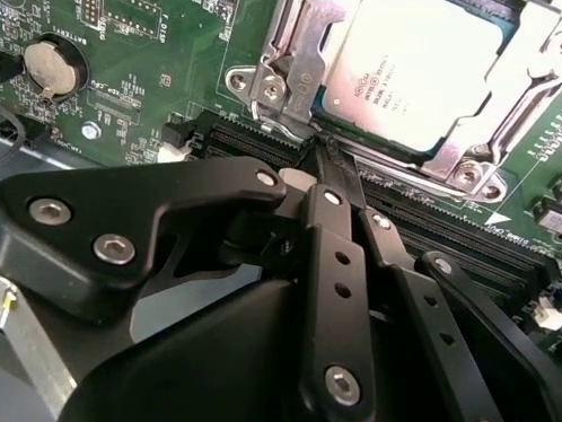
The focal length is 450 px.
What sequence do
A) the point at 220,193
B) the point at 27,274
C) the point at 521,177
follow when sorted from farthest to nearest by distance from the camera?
the point at 521,177 > the point at 220,193 > the point at 27,274

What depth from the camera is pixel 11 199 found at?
2.81 inches

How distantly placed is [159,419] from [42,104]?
16.4cm

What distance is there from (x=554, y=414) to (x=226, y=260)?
7.5cm

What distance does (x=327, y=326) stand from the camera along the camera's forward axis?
0.072 metres

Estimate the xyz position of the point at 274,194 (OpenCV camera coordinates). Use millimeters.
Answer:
(-1, -4, 109)

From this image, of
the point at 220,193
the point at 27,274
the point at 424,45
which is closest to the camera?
the point at 27,274

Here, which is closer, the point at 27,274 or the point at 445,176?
the point at 27,274

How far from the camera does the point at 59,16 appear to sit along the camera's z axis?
15.5 centimetres

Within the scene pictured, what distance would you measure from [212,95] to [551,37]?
106 millimetres

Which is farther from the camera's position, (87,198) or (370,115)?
(370,115)

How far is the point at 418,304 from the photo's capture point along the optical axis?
3.53 inches

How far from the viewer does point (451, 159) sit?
0.142 meters

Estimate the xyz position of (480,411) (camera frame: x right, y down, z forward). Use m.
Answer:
(0.031, 0.031, 0.070)

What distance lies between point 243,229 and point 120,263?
41 mm

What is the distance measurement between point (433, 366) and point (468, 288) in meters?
0.044

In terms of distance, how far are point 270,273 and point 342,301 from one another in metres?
0.034

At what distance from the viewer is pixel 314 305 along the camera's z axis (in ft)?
0.249

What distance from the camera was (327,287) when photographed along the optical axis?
0.081 m

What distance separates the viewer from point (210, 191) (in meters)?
0.097

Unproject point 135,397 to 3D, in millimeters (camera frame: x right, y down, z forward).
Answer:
(-18, 24, 58)

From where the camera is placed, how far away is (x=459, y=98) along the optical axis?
12.9cm

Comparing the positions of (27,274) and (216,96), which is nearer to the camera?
(27,274)
